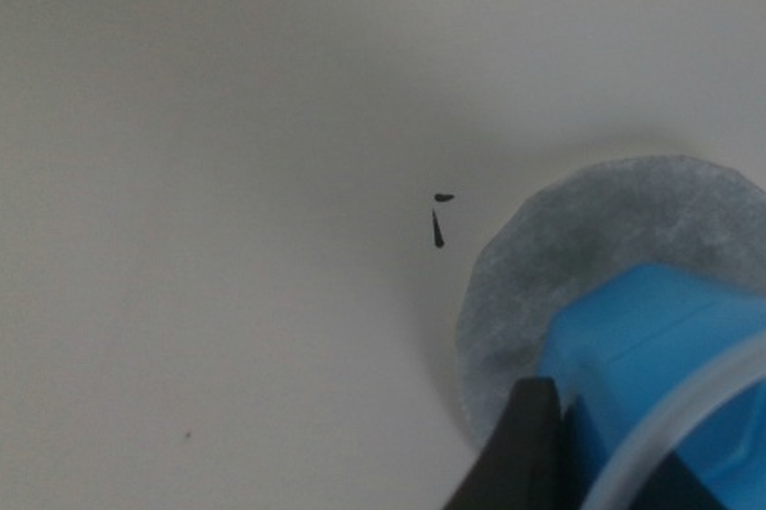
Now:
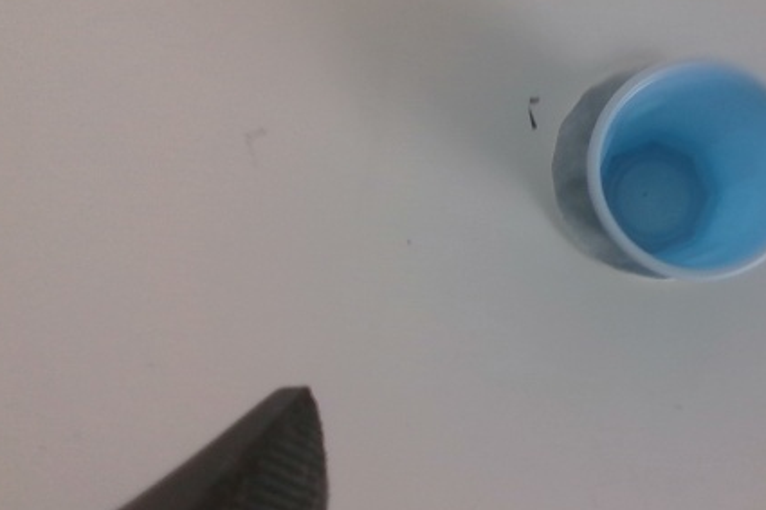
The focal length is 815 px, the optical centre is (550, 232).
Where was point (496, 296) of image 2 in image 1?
out of view
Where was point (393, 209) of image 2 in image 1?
[172, 372]
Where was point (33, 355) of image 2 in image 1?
out of view
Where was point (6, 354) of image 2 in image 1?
out of view
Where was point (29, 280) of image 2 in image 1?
out of view
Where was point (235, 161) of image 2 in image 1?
out of view
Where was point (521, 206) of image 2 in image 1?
[400, 384]
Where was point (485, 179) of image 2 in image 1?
[342, 330]
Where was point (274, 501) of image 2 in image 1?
on the gripper
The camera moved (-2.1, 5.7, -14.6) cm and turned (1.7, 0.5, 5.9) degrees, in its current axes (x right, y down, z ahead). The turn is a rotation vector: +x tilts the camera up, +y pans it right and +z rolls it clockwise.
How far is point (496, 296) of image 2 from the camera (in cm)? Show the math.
Match in image 1: out of view, so can't triangulate
Estimated depth: about 33.4 cm
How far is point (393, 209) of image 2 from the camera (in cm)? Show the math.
Match in image 1: (172, 372)
Lens distortion: small
Without the rotation = (172, 372) rotated by (-1.7, -0.5, -5.9) degrees = (179, 437)
Shift in y = 437 - 209 = 228 px
Pixels from centre = 437 - 232 = 205 px
Depth = (focal length * move down - pixels from centre * move ahead) / shift = (815 * 5.7 - 205 * (-14.6)) / 228 = (4645.5 - (-2993)) / 228 = 7638.5 / 228 = 33.5 cm
